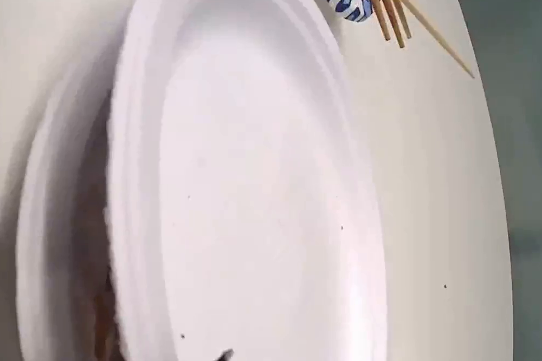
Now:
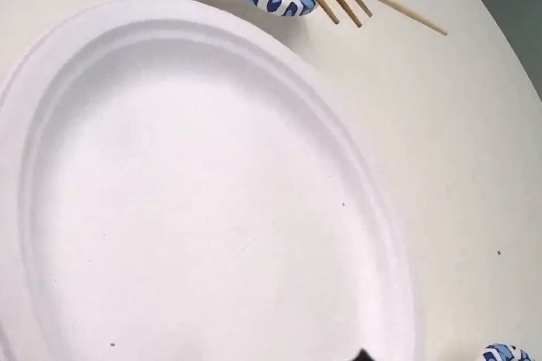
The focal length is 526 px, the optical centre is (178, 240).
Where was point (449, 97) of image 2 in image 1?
[434, 127]
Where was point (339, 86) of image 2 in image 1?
[357, 95]
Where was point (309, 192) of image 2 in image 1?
[327, 205]
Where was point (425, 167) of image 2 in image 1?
[407, 193]
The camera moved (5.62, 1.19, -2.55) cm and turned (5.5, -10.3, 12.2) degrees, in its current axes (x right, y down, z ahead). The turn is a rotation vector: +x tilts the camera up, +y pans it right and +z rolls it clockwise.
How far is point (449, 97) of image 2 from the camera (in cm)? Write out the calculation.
In image 1: (434, 127)
Lens distortion: too large to triangulate
Depth by eye ≈ 51.8 cm
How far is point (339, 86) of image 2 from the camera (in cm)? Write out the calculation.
In image 1: (357, 95)
Lens distortion: small
Without the rotation = (357, 95) rotated by (-5.5, 10.3, -12.2) degrees = (431, 93)
Disparity in x = 431 - 339 = 92 px
Pixels from centre = 431 - 178 = 253 px
Depth = (focal length × move right - pixels from centre × move ahead) / disparity = (526 × 5.62 - 253 × (-2.55)) / 92 = (2956.12 - (-645.15)) / 92 = 3601.27 / 92 = 39.1 cm
